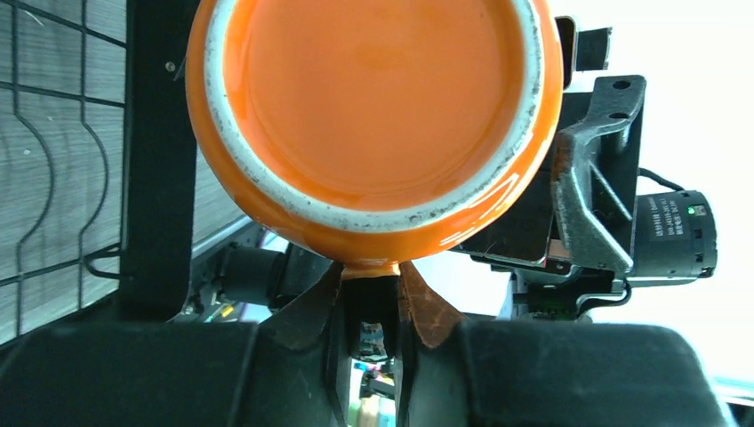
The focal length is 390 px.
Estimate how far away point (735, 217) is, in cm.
62.4
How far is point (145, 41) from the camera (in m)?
0.23
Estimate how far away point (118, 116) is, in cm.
26.4
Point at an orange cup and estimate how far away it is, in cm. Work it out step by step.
Position in the image: (375, 104)
Edge pixels: (197, 139), (550, 139)
Size in the image = 550 − 197 = 353 px
Actual size ≈ 7.6 cm
Distance from the camera = focal length × actual size ÷ size in the image = 390 × 7.6 ÷ 353 = 8.4 cm
